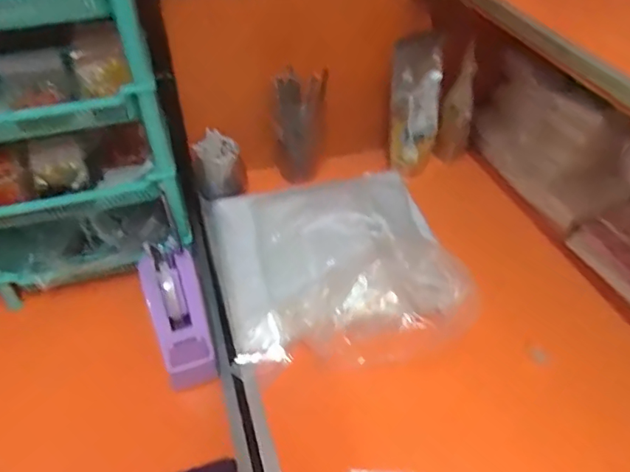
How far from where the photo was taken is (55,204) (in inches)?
28.19

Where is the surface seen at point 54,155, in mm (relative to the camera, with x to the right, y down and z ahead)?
(-363, -111, 715)

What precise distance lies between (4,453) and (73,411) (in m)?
0.10

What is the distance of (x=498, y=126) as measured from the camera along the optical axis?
0.87m

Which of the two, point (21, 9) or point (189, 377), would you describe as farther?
point (189, 377)

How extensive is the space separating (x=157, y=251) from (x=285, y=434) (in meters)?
0.33

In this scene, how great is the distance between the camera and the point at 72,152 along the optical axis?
0.72 metres

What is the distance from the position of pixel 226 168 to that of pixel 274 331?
0.31 meters

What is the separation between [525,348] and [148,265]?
53.0 cm

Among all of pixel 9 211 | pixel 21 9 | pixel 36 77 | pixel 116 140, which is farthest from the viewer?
pixel 116 140

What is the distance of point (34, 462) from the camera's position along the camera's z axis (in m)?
0.70

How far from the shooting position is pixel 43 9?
1.908ft

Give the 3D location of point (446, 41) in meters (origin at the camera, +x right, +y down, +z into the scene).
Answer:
(0.216, -0.319, 0.843)

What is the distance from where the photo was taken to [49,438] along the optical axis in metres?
0.71

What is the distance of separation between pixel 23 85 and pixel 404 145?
1.880 feet

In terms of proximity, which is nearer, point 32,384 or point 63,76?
point 63,76

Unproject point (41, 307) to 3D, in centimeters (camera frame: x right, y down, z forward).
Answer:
(-43.1, 11.2, 81.1)

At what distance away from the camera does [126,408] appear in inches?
29.57

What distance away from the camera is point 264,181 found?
2.977 ft

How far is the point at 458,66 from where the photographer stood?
0.86 metres

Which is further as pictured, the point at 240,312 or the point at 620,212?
the point at 620,212

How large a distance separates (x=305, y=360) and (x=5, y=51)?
53.2 cm

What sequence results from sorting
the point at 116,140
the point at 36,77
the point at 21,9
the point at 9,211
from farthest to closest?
the point at 116,140 → the point at 9,211 → the point at 36,77 → the point at 21,9
